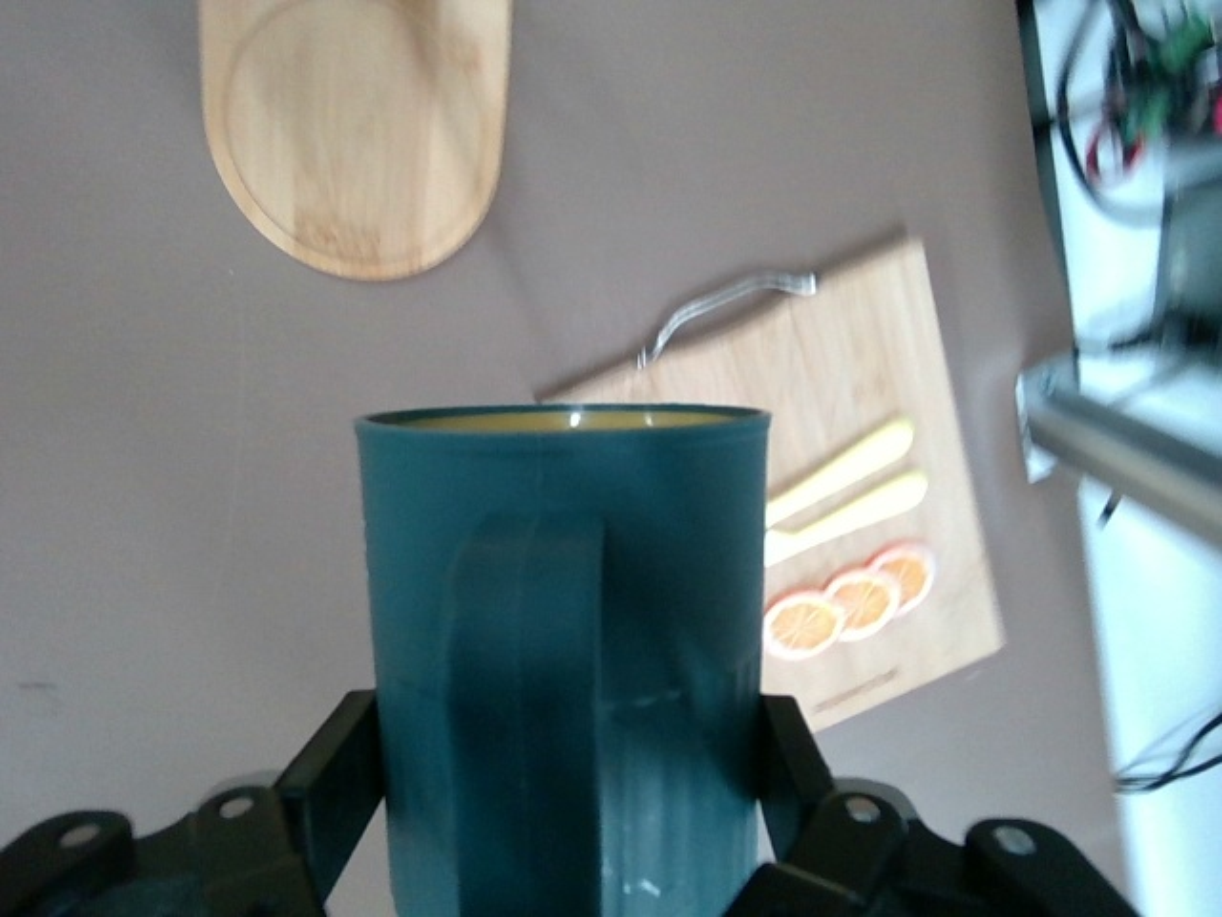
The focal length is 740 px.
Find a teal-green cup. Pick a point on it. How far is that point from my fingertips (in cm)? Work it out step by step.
Where the fingertips would meet: pixel (570, 746), depth ≈ 16.4 cm
Teal-green cup: pixel (566, 554), depth ≈ 9.9 cm
Forward = object depth - fingertip depth = 9.9 - 16.4 = -6.5 cm
Right of the fingertips ≈ 0.4 cm
Down from the fingertips ≈ -5.0 cm
Straight-line distance = √(forward² + right² + down²) = √((-6.5)² + 0.4² + (-5.0)²) = 8.2 cm
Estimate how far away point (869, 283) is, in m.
0.426
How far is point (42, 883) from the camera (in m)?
0.091
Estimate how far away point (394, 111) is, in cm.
35.4
